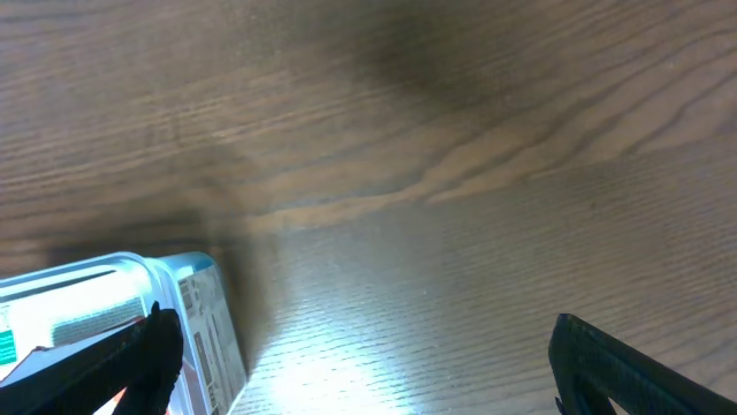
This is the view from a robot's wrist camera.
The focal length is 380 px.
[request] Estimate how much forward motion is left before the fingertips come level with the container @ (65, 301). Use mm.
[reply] Something like 102 millimetres.
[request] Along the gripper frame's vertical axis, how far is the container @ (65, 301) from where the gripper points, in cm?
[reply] It's 7.1 centimetres down.
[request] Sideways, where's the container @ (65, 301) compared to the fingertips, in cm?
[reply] That's 17.7 centimetres to the left.
